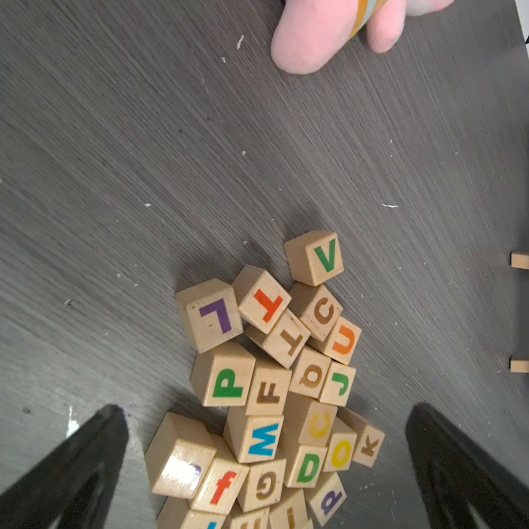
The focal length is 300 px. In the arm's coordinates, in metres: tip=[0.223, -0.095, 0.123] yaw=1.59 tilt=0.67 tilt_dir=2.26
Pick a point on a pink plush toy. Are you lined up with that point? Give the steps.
Pink plush toy: pixel (319, 24)
Where the gripper would land if lowered vertically: (168, 329)
Error right in the image ≈ 0.078 m
Error up in the image ≈ 0.171 m
Image right, in the arm's axes = (cos(yaw), sin(yaw)) = (cos(1.59), sin(1.59)) = (-0.019, 1.000)
Image up, in the arm's axes = (-sin(yaw), cos(yaw)) = (-1.000, -0.019)
Move = error right * image right + error up * image up = 0.078 * (-0.019, 1.000) + 0.171 * (-1.000, -0.019) = (-0.172, 0.075) m
Target = tip + move = (0.223, -0.095) + (-0.172, 0.075) = (0.051, -0.020) m
Length of the move = sqrt((-0.172)^2 + 0.075^2) = 0.188 m
Lined up (within 0.02 m)? 0.188 >= 0.02, so no
